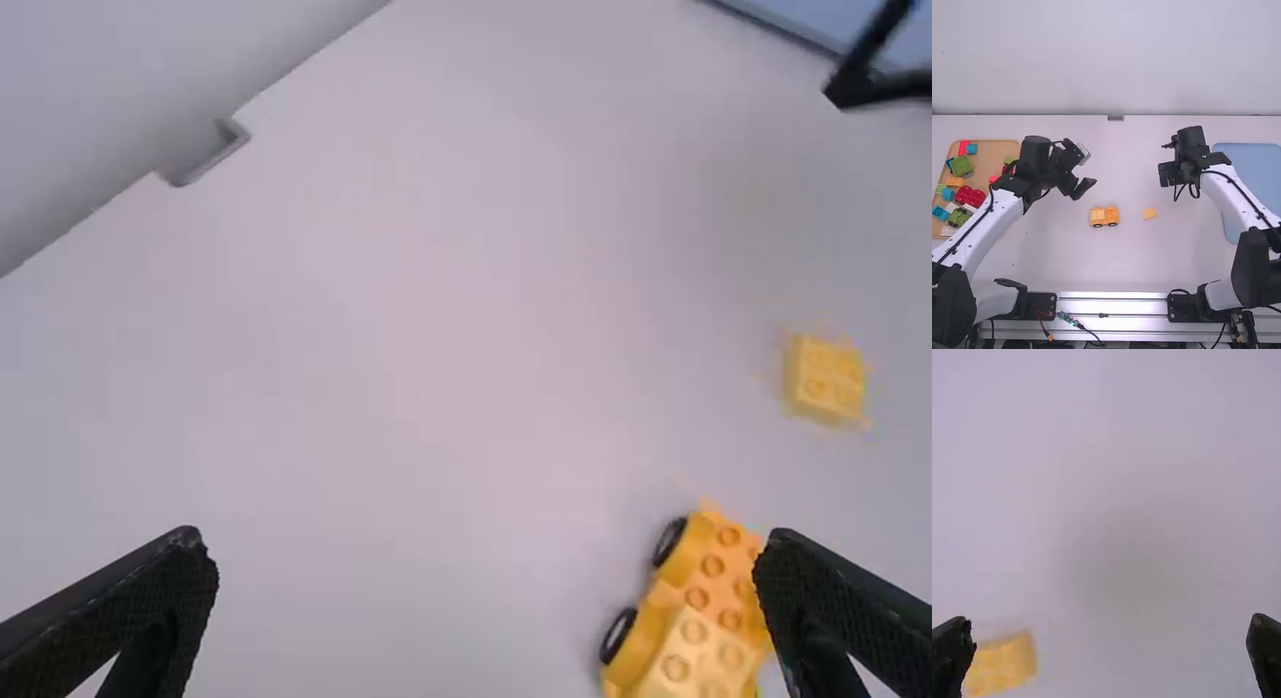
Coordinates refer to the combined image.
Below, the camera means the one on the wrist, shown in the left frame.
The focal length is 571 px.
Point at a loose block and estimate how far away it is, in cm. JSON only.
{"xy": [829, 379], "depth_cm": 29.1}
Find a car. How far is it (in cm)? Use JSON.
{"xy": [699, 597], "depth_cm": 24.7}
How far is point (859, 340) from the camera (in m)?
0.318
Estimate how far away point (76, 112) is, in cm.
35.9
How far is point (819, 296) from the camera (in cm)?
33.1
